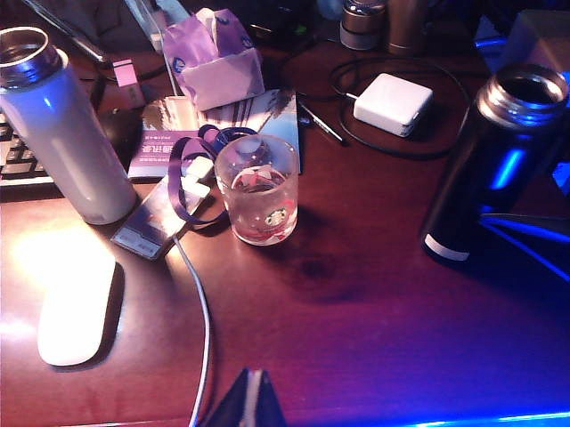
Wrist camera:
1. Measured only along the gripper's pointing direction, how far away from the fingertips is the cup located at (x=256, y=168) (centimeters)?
It's 29.4 centimeters.
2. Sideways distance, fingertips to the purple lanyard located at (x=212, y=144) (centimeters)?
It's 9.3 centimeters left.
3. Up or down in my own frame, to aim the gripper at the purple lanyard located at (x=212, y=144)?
Shift down.
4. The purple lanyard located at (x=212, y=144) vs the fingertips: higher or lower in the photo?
In the photo, the purple lanyard located at (x=212, y=144) appears higher than the fingertips.
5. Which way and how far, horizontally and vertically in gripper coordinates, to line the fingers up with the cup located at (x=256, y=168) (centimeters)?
Shift 2.9 centimeters left and 6.9 centimeters down.
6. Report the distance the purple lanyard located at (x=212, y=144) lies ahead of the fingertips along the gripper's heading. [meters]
Roughly 0.410 meters ahead of the tips.
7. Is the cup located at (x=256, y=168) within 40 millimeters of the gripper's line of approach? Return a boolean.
false
